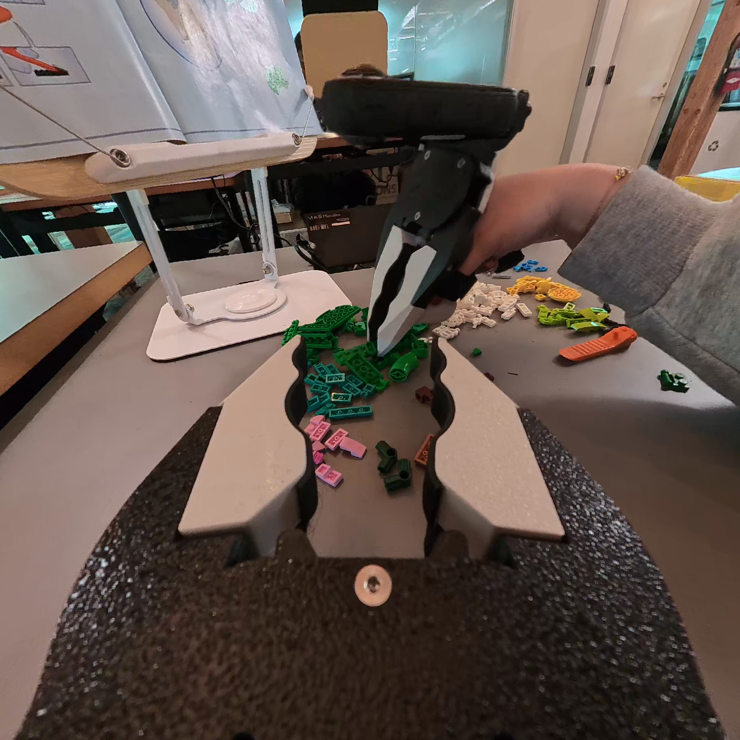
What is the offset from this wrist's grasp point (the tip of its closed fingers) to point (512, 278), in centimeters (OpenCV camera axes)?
(18.6, -10.4, 25.5)

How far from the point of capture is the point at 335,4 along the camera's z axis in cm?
113.9

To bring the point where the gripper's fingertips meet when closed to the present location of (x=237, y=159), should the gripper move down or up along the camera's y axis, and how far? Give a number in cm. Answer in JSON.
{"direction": "up", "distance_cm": 18.5}

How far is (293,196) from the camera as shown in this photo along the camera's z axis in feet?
7.084

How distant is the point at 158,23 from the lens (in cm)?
24.7

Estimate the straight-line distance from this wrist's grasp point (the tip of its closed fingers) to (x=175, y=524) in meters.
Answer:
0.109

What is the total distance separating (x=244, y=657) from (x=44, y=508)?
24.1 cm

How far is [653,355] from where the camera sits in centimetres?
26.3

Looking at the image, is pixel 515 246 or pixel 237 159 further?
pixel 237 159

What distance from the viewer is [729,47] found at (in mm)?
2268

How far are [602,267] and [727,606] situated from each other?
0.584 feet

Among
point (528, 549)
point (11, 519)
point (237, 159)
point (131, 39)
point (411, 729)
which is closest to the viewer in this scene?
point (411, 729)

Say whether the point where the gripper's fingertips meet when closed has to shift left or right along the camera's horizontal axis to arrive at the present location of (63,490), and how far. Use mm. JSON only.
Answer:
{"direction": "left", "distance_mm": 198}

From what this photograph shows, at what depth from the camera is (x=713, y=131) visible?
3136 millimetres

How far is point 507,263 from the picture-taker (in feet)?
0.885

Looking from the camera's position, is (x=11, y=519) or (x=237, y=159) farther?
(x=237, y=159)

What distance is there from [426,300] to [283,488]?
0.615 ft

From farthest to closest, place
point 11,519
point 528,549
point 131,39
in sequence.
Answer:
point 131,39 → point 11,519 → point 528,549

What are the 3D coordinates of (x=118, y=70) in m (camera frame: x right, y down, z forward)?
(-0.180, -0.215, 0.222)

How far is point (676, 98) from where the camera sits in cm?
368.3

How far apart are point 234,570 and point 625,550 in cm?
7.1

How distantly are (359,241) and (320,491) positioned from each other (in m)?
0.485

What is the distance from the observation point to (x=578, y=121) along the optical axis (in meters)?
3.526

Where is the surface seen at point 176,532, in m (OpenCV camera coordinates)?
(-0.038, 0.032, 0.060)

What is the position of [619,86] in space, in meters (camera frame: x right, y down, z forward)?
(2.770, -3.156, 3.451)

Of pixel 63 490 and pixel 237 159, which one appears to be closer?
pixel 63 490

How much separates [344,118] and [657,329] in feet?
0.732
